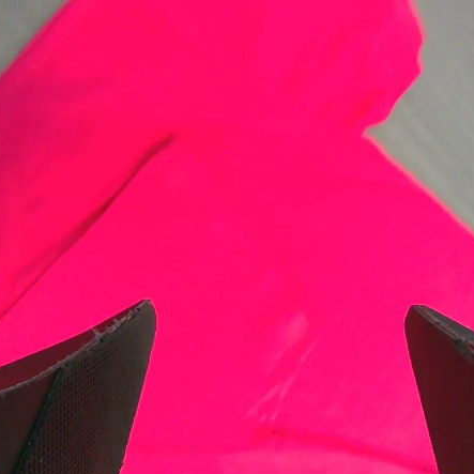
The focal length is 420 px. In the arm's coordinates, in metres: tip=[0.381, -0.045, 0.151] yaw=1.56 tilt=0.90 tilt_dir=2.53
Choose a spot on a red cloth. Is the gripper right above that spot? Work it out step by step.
Red cloth: at (171, 152)
Spot straight below the gripper: (158, 259)
Gap right in the image ≈ 0.010 m
Gap up in the image ≈ 0.062 m
Image right, in the arm's axes = (cos(yaw), sin(yaw)) = (cos(1.56), sin(1.56)) = (0.011, 1.000)
Image up, in the arm's axes = (-sin(yaw), cos(yaw)) = (-1.000, 0.011)
Move = gap right × image right + gap up × image up = 0.010 × (0.011, 1.000) + 0.062 × (-1.000, 0.011) = (-0.062, 0.011) m
Goal = tip + move = (0.381, -0.045) + (-0.062, 0.011) = (0.319, -0.034) m
Length of the move = √((-0.062)² + 0.011²) = 0.063 m
Lined up (within 0.02 m)? 0.063 ≥ 0.02, so no
